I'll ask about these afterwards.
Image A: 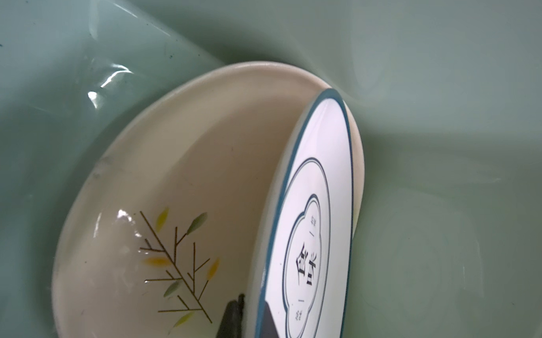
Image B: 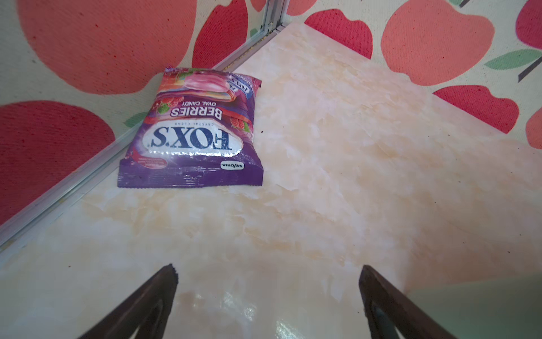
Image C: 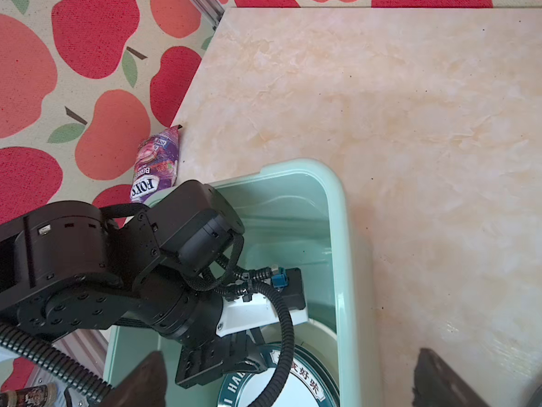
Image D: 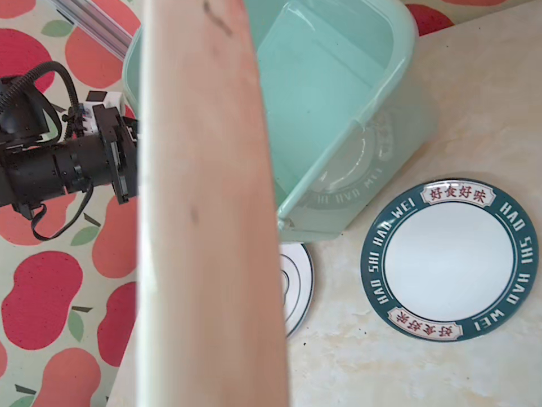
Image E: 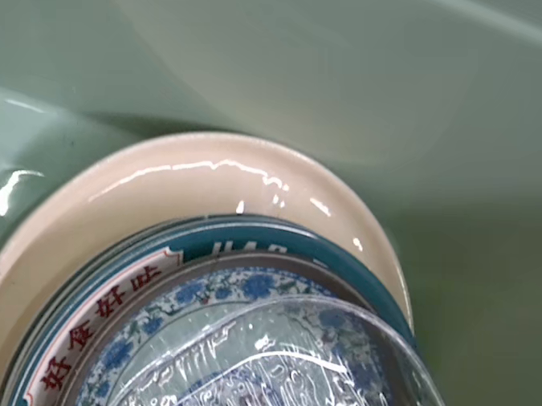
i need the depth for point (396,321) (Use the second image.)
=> 2.7 in
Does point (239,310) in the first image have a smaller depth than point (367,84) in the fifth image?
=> yes
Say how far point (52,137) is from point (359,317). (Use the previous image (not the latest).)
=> 16.3 in
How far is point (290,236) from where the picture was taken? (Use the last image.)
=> 8.5 in
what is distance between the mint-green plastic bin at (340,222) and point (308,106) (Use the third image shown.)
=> 13.1 in
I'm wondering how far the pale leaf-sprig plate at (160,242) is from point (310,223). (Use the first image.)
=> 3.1 in
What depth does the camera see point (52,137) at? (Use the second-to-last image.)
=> 15.1 in
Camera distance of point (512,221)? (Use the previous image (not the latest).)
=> 17.1 in
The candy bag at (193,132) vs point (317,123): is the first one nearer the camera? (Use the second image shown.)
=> yes
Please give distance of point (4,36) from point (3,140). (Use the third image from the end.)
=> 6.2 in
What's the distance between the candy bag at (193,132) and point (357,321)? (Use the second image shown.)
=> 8.6 in
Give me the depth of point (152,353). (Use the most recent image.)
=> 7.7 in
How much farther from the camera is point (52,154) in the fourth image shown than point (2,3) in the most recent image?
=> 8.7 in
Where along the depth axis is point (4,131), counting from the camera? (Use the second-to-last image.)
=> 13.3 in
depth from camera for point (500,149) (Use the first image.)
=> 6.5 in
